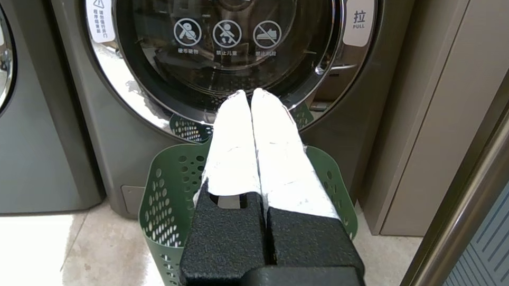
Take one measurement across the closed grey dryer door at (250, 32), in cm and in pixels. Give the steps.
Physical size ≈ 52.2 cm
Edge pixels: (86, 32), (371, 32)
Apparent size = 371 - 86 = 285 px
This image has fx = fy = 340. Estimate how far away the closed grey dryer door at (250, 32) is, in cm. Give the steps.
Depth = focal length · physical size / apparent size = 340 · 52.2 / 285 = 62.3 cm
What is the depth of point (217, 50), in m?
0.643
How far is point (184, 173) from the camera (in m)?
0.777
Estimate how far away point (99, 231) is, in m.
0.923
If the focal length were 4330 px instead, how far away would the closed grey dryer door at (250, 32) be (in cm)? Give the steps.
Depth = focal length · physical size / apparent size = 4330 · 52.2 / 285 = 793.1 cm
